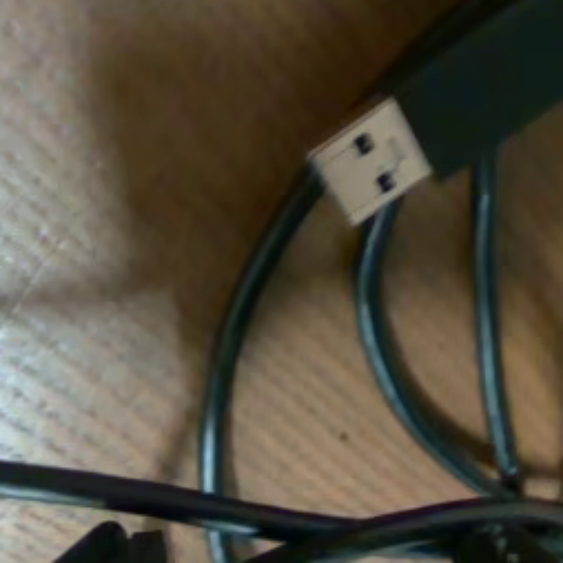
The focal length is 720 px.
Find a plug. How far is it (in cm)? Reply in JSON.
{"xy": [371, 162], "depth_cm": 9.7}
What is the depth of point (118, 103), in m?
0.098
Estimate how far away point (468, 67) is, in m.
0.090
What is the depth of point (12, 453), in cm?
11.8
